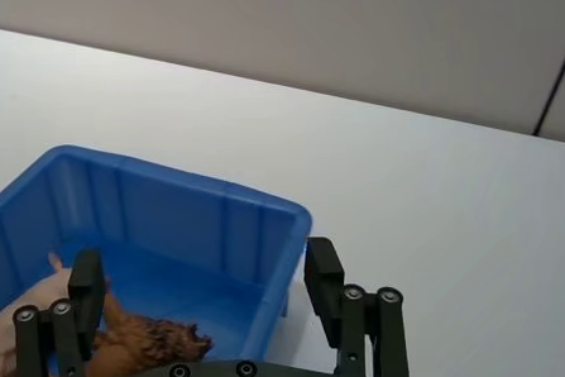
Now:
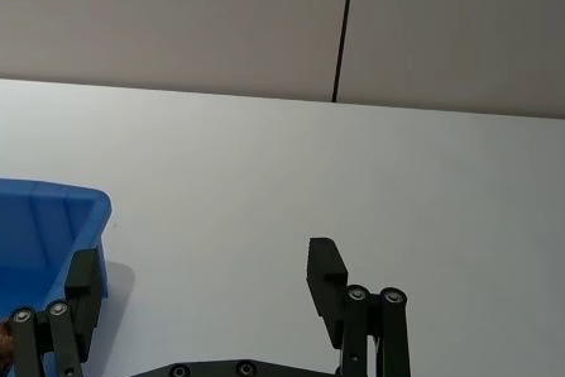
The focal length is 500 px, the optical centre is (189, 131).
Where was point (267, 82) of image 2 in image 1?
[459, 104]
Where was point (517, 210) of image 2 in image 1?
out of view
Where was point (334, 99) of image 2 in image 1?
[536, 132]
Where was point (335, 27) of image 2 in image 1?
[562, 51]
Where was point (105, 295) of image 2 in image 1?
[283, 314]
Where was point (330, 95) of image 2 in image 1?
[532, 128]
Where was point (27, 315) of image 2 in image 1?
on the gripper
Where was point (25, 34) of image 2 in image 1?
[201, 22]
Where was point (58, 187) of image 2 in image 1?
[255, 194]
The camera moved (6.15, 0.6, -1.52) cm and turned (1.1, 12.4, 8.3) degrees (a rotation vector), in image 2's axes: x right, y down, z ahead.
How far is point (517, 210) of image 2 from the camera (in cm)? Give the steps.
In image 1: out of view, so can't triangulate
Estimated depth ≈ 37.4 cm
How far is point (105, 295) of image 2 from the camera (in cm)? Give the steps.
In image 1: (283, 314)
Lens distortion: small
With the camera's turn undone = (283, 314) rotated by (-1.1, -12.4, -8.3) degrees = (200, 313)
Shift in x = 200 − 105 = 95 px
Pixels from centre = 200 − 189 = 11 px
Depth = (focal length × move right − pixels from centre × move ahead) / shift = (500 × 6.15 − 11 × (-1.52)) / 95 = (3075 − (-16.72)) / 95 = 3091.72 / 95 = 32.5 cm
